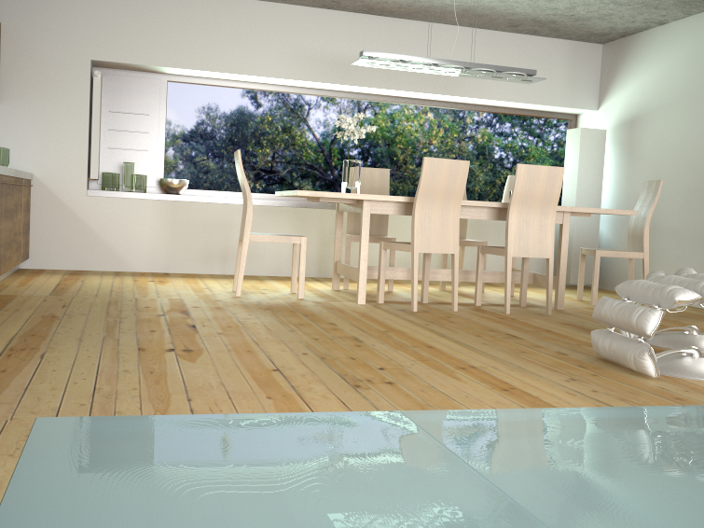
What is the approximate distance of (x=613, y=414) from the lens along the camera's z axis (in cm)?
280

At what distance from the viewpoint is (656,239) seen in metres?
7.31

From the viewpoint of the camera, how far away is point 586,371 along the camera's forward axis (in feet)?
11.7

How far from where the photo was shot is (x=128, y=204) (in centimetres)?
722

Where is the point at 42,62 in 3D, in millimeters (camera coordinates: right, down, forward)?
(-2569, -1668, 6961)

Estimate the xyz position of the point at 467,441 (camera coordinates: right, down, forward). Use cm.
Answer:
(33, 51, 238)

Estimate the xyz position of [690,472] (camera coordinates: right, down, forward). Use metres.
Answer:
(0.90, 0.56, 2.18)

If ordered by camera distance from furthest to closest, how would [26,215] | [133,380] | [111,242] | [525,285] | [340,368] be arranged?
1. [111,242]
2. [26,215]
3. [525,285]
4. [340,368]
5. [133,380]

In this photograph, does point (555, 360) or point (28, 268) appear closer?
point (555, 360)

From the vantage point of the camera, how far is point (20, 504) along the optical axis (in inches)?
68.6

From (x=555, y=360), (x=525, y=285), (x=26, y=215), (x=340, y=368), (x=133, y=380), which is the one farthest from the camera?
(x=26, y=215)

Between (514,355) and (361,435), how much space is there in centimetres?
168

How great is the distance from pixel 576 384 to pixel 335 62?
5.01 m

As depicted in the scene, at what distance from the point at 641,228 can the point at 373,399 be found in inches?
171

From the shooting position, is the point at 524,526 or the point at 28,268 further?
the point at 28,268

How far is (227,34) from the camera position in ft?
24.0

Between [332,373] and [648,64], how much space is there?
5.58 m

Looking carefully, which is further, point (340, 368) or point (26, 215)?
point (26, 215)

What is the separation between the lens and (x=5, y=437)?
86.9 inches

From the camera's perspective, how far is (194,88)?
771cm

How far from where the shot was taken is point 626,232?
7.77 meters

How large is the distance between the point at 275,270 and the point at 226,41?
2.08m

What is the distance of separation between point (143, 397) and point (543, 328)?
113 inches
